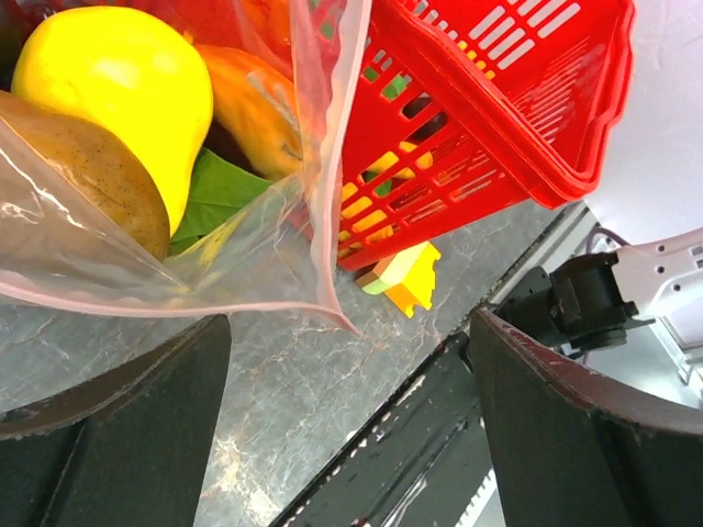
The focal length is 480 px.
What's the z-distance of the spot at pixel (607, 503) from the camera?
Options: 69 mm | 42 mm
69 mm
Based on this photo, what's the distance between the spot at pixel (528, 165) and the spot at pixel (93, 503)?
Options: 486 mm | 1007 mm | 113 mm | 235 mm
235 mm
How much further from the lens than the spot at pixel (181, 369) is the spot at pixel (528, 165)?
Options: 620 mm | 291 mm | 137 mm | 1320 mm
137 mm
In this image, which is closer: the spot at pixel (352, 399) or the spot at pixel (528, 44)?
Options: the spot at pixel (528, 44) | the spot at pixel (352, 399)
the spot at pixel (352, 399)
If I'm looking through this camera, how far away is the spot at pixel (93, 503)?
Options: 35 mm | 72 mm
72 mm
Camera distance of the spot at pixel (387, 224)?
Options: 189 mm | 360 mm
360 mm
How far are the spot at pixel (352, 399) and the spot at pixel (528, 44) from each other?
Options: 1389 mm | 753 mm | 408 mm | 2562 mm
408 mm
